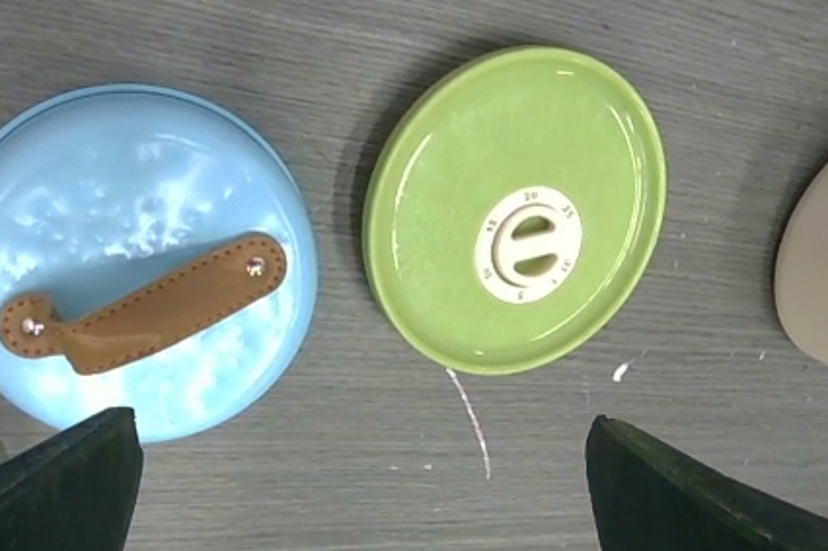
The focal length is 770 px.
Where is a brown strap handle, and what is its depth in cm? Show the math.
Location: (226, 279)
Endpoints: (8, 348), (283, 275)
Span in pixels = √((283 - 8)² + (348 - 275)²) = 285 px
Actual span ≈ 7.9 cm
Depth = focal length × actual span / span in pixels = 770 × 7.9 / 285 = 21.3 cm
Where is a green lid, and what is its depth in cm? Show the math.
Location: (517, 199)
Endpoints: (429, 357), (598, 63)
Span in pixels = √((598 - 429)² + (357 - 63)²) = 339 px
Actual span ≈ 11.2 cm
Depth = focal length × actual span / span in pixels = 770 × 11.2 / 339 = 25.4 cm
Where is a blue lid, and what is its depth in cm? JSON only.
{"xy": [110, 185], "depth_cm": 20.5}
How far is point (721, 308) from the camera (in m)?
0.333
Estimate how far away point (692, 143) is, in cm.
29.3
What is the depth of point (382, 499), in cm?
31.2
